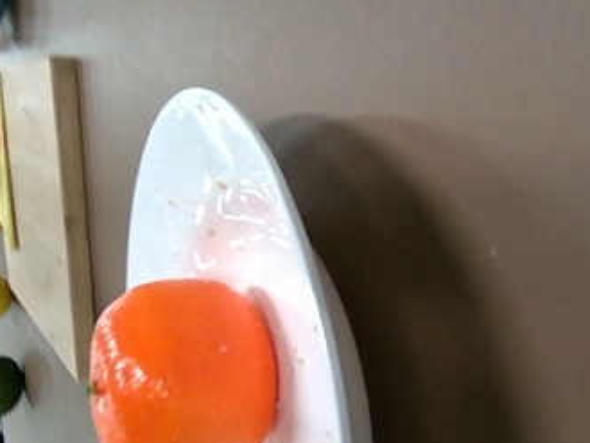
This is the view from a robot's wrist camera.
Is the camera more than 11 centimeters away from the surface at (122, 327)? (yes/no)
yes
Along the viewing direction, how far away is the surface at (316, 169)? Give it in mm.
231 millimeters
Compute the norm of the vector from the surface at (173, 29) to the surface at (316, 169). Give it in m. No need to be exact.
0.14 meters
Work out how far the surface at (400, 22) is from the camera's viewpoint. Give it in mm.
186 millimeters
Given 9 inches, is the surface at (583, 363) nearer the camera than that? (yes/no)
yes
